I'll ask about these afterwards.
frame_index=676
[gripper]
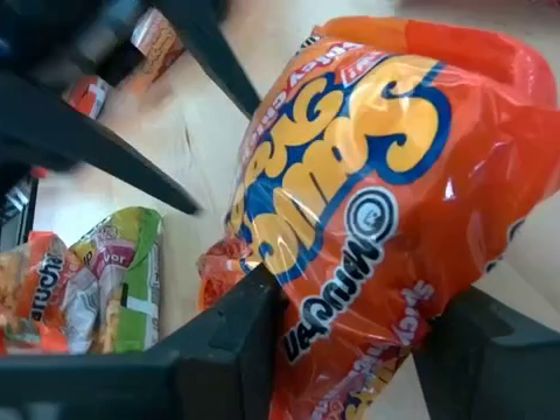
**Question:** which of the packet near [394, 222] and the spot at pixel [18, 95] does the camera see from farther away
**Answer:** The spot at pixel [18, 95].

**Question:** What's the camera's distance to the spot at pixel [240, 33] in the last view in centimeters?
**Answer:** 31.1 centimetres.

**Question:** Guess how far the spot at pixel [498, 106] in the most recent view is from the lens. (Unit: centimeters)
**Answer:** 6.2 centimetres.

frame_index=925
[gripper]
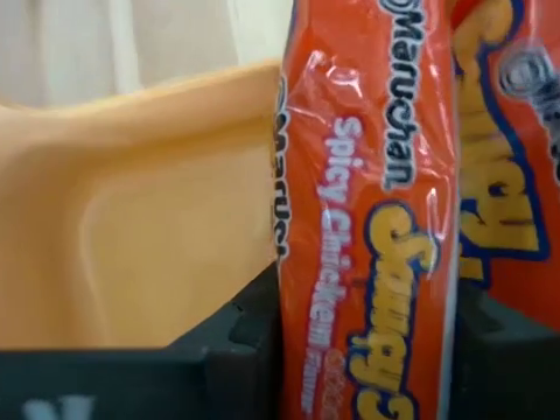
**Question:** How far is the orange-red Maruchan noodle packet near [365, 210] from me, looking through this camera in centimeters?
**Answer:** 6.6 centimetres.

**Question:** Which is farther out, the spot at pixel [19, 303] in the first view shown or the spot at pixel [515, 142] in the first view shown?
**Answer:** The spot at pixel [19, 303] in the first view shown.

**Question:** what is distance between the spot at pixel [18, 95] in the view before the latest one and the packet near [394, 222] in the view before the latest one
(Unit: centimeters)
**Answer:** 13.5 centimetres.

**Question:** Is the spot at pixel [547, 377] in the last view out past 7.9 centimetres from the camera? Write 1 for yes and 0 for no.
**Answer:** 0

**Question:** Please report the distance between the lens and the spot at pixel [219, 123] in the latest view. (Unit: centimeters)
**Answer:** 16.1 centimetres.

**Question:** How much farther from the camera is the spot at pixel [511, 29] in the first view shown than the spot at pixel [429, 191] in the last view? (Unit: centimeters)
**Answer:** 8.7 centimetres.

